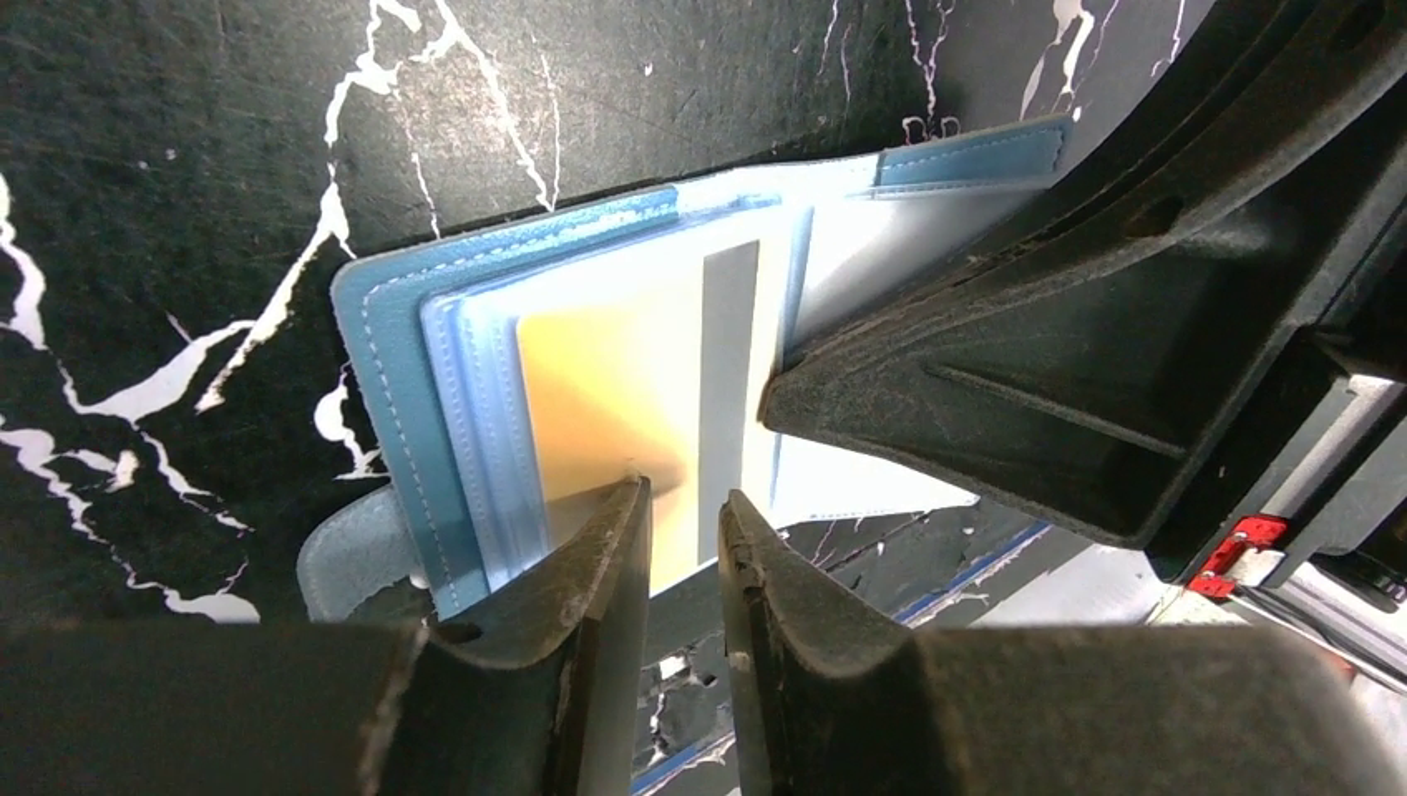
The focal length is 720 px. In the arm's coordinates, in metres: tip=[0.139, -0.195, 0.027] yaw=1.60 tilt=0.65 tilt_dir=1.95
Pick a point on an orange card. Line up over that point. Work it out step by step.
Orange card: at (606, 382)
Going straight down, the gripper lands at: (658, 469)
Offset right in the picture ≈ -0.010 m
Offset up in the picture ≈ 0.025 m
Picture right, in the arm's axes = (cos(yaw), sin(yaw)) = (cos(1.60), sin(1.60)) = (-0.029, 1.000)
Picture up, in the arm's axes = (-sin(yaw), cos(yaw)) = (-1.000, -0.029)
Move = offset right × picture right + offset up × picture up = -0.010 × (-0.029, 1.000) + 0.025 × (-1.000, -0.029) = (-0.025, -0.011) m
Goal = tip + move = (0.139, -0.195) + (-0.025, -0.011) = (0.114, -0.206) m
Length of the move = √((-0.025)² + (-0.011)²) = 0.027 m
Lined up before the move (within 0.02 m)? 0.027 ≥ 0.02, so no
